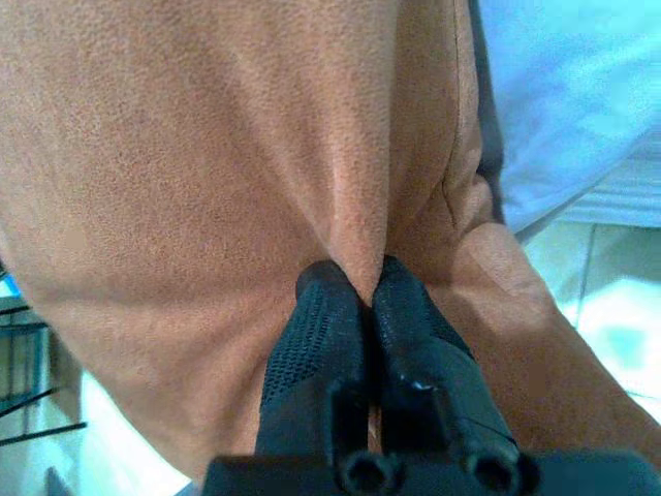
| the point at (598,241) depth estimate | 18.6 in |
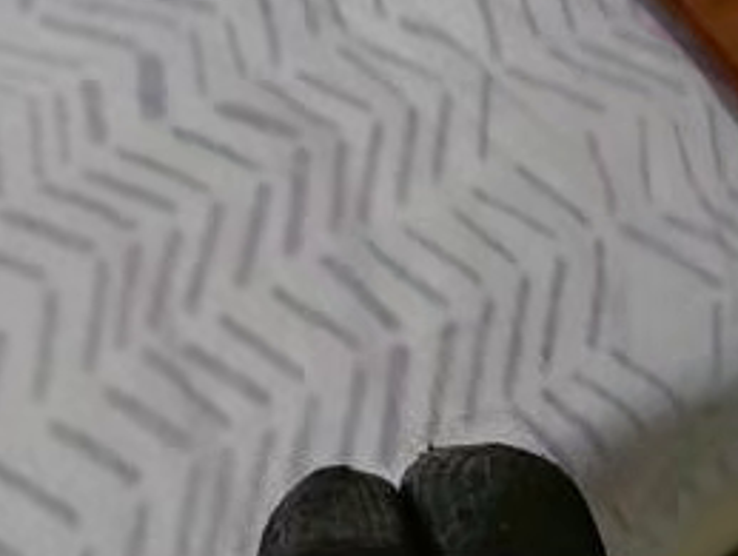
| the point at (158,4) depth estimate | 16.7 in |
